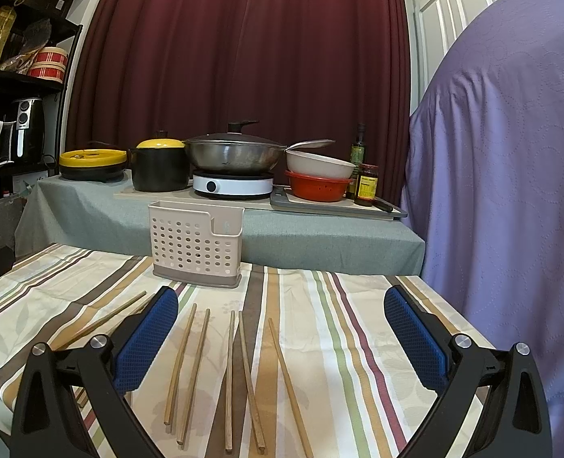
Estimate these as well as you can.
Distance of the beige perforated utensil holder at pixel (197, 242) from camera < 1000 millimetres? yes
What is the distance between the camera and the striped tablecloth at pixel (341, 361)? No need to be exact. 293 millimetres
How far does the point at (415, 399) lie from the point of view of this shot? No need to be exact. 217 millimetres
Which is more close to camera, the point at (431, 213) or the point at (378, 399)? the point at (378, 399)
